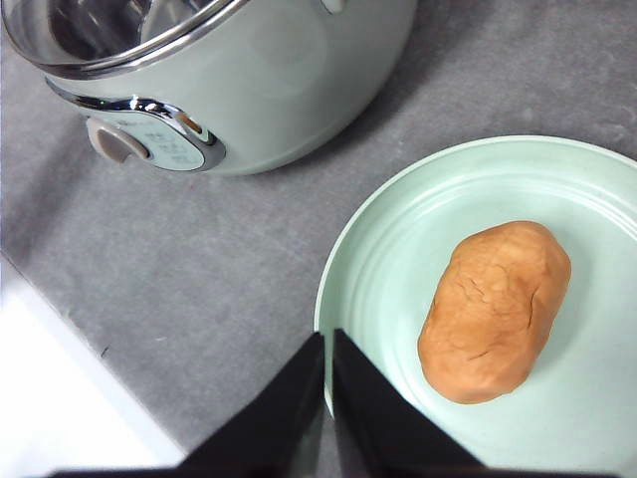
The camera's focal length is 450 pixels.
| the spot at (488,154) depth estimate | 253 millimeters. |
| distance the spot at (339,190) to the spot at (595,113) | 158 millimeters. |
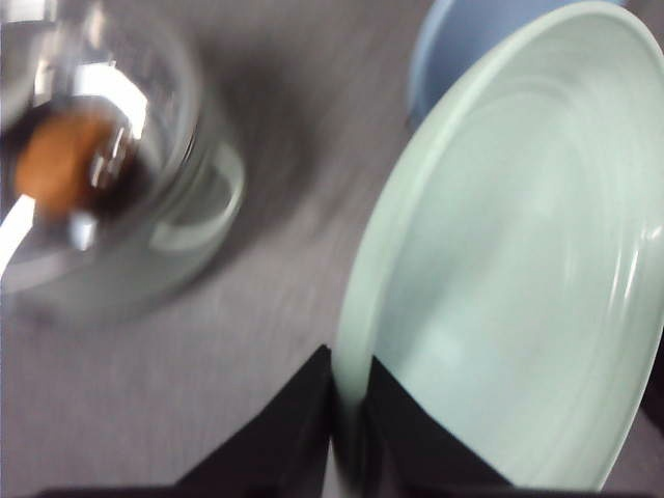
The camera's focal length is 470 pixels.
| the spot at (579,71) depth estimate | 145 millimeters. |
| distance the spot at (579,71) to the spot at (246,76) | 373 millimeters. |
